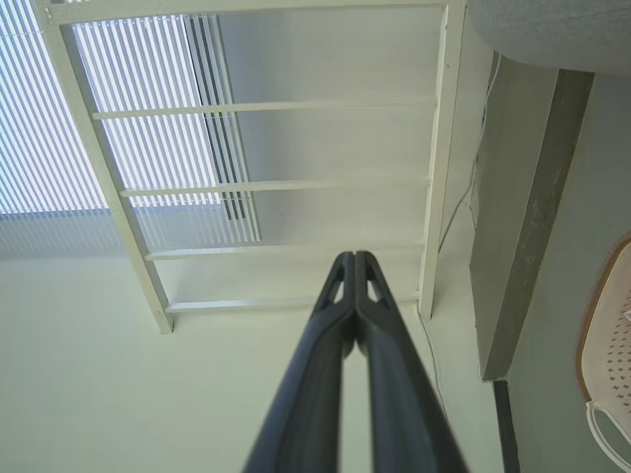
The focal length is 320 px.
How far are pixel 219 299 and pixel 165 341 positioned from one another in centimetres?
23.0

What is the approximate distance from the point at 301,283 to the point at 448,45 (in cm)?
83.7

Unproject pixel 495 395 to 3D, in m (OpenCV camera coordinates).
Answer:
(0.565, 0.500, 0.961)

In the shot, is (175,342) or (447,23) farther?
(175,342)

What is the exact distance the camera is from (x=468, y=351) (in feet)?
3.30

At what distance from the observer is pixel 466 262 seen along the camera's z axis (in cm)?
108.9

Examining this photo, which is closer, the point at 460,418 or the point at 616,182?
the point at 616,182

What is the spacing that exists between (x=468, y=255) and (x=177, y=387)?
1.08 meters

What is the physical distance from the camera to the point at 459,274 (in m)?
1.08

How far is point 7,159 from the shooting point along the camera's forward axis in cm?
114.3

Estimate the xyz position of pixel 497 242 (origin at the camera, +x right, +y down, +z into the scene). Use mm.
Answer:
(507, 18, 860)

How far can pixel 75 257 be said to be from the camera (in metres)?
1.30

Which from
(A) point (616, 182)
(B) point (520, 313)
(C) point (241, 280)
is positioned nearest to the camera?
(A) point (616, 182)

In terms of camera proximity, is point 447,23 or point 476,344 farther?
point 476,344

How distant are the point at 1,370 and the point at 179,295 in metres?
0.67

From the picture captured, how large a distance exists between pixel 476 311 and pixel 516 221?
1.312ft

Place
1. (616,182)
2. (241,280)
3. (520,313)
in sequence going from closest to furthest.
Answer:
(616,182)
(520,313)
(241,280)

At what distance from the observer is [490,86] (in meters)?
0.85

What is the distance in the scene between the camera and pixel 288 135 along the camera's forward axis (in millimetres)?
1015

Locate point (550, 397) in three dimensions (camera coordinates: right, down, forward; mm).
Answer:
(588, 405, 750)

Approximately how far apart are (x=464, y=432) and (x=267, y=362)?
2.140 ft

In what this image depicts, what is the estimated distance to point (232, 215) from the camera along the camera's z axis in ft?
3.67

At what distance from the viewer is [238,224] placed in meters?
1.13
